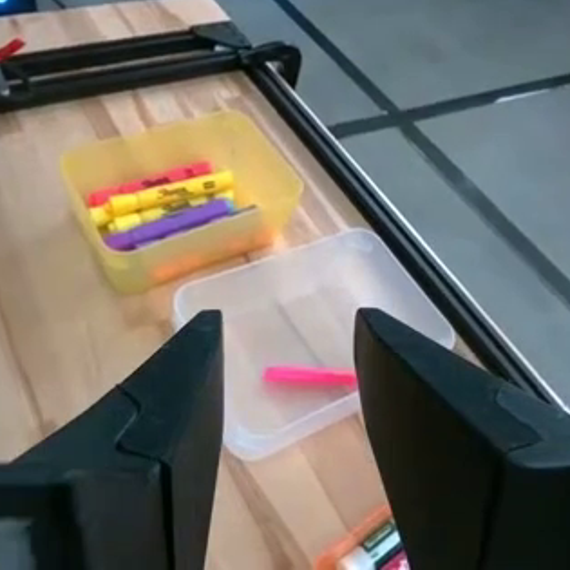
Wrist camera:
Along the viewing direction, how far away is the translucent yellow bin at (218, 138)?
59.5 centimetres
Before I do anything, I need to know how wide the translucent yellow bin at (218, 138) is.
19.3 centimetres
